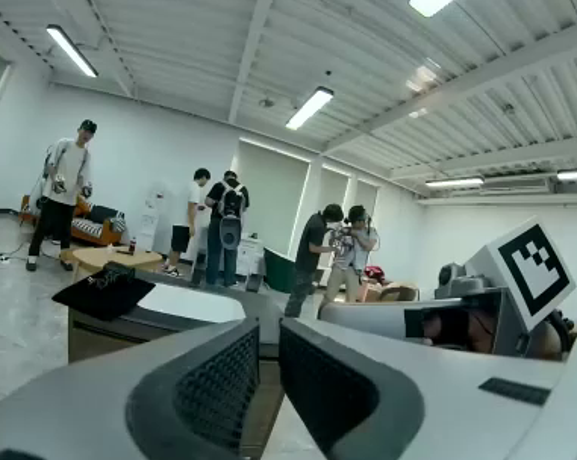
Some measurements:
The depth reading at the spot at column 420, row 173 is 4.37 m.
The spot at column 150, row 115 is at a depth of 3.47 m.
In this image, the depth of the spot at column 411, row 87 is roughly 2.14 m.
